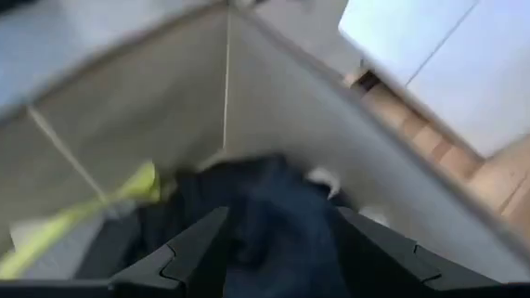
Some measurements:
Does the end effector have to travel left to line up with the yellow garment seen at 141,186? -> Yes
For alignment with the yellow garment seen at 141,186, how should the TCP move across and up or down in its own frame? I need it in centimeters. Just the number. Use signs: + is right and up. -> (-11, -5)
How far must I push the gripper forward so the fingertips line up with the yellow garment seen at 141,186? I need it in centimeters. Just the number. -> 15
